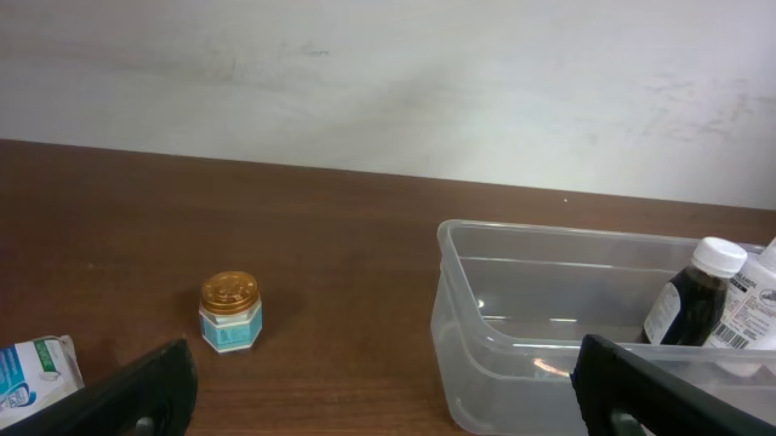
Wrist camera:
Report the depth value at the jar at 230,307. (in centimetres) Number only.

27.5

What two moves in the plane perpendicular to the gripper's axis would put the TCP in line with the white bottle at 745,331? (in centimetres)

29.8 to the right, then 15.5 down

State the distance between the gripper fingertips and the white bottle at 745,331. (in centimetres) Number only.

38.2

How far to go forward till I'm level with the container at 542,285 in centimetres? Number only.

21.8

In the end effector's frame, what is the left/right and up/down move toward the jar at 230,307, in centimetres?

11.0 to the left, then 10.4 down

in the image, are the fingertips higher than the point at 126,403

yes

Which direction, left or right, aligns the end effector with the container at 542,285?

right

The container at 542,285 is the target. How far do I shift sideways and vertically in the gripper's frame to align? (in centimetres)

13.7 to the right, then 13.5 down

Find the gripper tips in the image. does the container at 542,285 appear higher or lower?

higher

